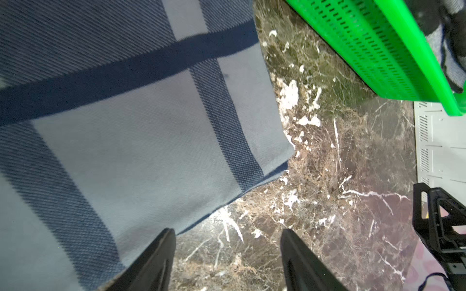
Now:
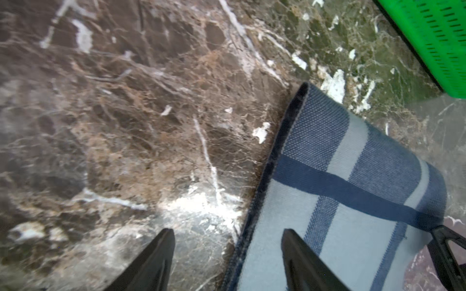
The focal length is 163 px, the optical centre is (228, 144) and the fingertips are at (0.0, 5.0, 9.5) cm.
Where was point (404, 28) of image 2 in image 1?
[337, 50]
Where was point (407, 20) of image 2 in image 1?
[337, 45]
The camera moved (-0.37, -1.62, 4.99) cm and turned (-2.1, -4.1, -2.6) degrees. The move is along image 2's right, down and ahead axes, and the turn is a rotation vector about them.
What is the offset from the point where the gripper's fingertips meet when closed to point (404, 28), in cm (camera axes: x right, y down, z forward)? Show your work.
Same point in image 1: (337, 50)
Lens distortion: small
Without the rotation = (337, 50) rotated by (2.1, 4.1, 2.6) degrees = (362, 42)
Shift in x = 362 - 404 = -42 px
Pixels from centre = 362 - 228 = 134 px
Depth = (focal length * move right - pixels from centre * move ahead) / shift = (163 * (-0.37) - 134 * 4.99) / (-42) = (-60.31 - 668.66) / (-42) = -728.97 / (-42) = 17.4 cm
Right of the camera ~ 18.9 cm
Down from the camera ~ -11.6 cm
From the fingertips = (right, down, depth) - fingertips = (18.9, -11.6, 17.4) - (0.0, 5.0, 9.5) = (18.9, -16.6, 7.9) cm
Between the fingers? no
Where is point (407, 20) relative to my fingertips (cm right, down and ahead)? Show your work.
Same point in image 1: (337, 45)
Lens distortion: small
Without the rotation = (337, 45) rotated by (2.1, 4.1, 2.6) degrees = (363, 37)
Shift in x = 363 - 407 = -44 px
Pixels from centre = 363 - 228 = 135 px
Depth = (focal length * move right - pixels from centre * move ahead) / shift = (163 * (-0.37) - 135 * 4.99) / (-44) = (-60.31 - 673.65) / (-44) = -733.96 / (-44) = 16.7 cm
Right of the camera ~ 18.4 cm
Down from the camera ~ -11.9 cm
From the fingertips = (right, down, depth) - fingertips = (18.4, -11.9, 16.7) - (0.0, 5.0, 9.5) = (18.4, -16.9, 7.2) cm
Between the fingers? no
